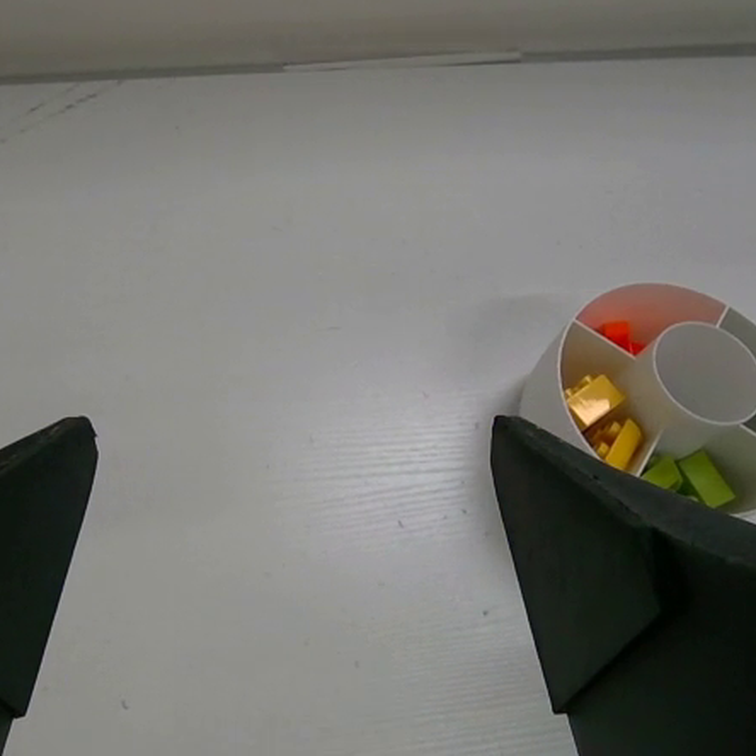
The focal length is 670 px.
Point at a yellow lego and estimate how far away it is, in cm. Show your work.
Location: (595, 397)
Edges: (578, 382), (604, 414)
Apparent span = sqrt((604 - 578)**2 + (414 - 382)**2) = 41 px
Real span ~ 2.3 cm
Distance = focal length * real span / apparent span = 670 * 2.3 / 41 = 37.6 cm
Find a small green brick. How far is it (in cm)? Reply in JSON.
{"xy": [705, 482], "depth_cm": 39.1}
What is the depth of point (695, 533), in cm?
8.0
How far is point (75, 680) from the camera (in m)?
0.374
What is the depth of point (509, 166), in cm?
57.8
